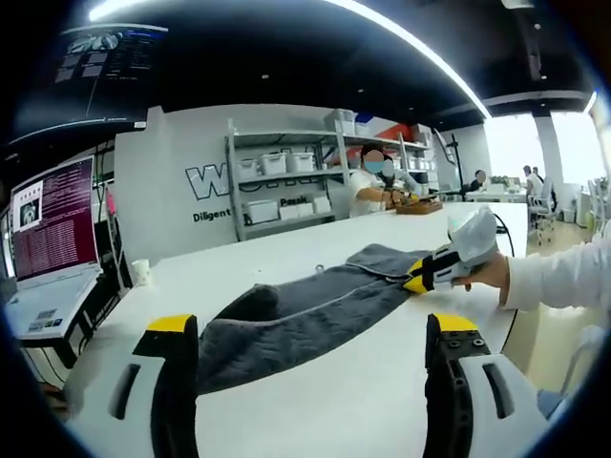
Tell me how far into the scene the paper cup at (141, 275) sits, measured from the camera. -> Seen from the camera, the paper cup at (141, 275) lies at a depth of 51.0cm.
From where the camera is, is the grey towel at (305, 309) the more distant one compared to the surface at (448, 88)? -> No
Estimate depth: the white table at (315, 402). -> The distance from the camera to the white table at (315, 402) is 14.9cm.
